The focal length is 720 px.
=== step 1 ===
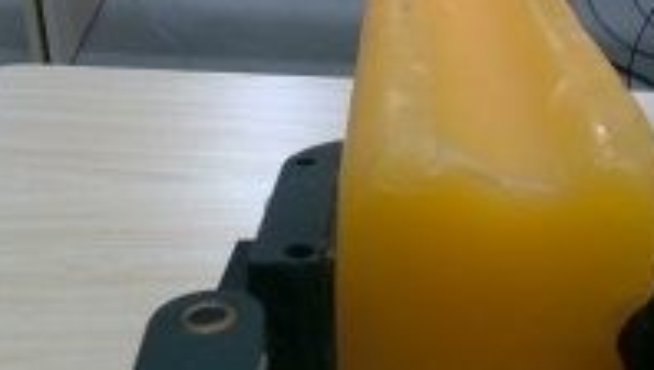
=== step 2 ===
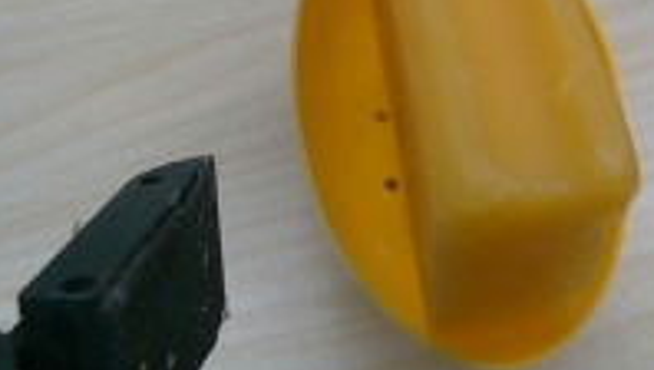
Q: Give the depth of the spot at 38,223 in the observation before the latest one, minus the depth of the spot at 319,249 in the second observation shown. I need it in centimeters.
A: 11.5 cm
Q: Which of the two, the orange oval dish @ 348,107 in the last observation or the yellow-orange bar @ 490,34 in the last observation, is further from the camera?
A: the orange oval dish
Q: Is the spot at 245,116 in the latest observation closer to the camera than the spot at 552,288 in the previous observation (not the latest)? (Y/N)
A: N
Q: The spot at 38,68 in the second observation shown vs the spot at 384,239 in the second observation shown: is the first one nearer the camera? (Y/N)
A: N
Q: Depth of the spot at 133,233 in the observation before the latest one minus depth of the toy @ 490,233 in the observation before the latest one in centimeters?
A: approximately 26.0 cm
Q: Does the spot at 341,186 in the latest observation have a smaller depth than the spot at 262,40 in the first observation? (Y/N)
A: Y
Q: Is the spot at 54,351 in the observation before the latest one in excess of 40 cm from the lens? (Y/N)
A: N
